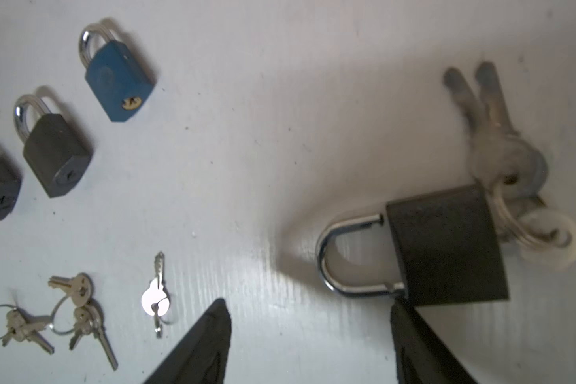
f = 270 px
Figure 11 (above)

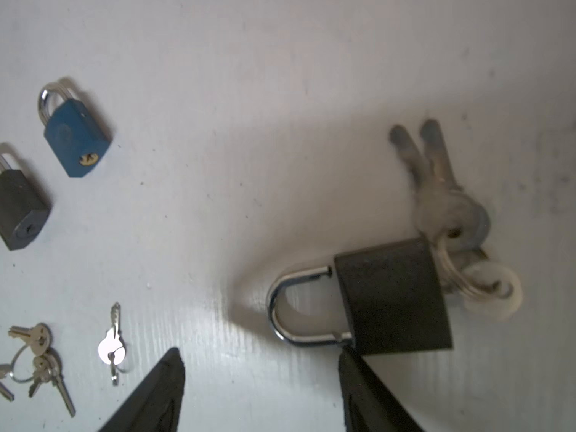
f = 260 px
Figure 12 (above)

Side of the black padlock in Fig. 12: right.
